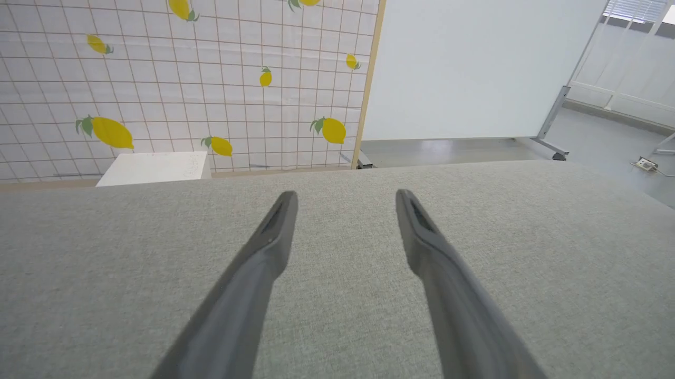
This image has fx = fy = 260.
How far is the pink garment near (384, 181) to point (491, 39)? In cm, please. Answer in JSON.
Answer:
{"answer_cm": null}
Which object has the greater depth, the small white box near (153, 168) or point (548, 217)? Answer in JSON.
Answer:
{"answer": "small white box near (153, 168)"}
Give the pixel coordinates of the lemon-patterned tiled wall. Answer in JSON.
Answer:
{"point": [184, 79]}
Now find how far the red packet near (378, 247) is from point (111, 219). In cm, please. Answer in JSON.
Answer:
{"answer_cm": null}
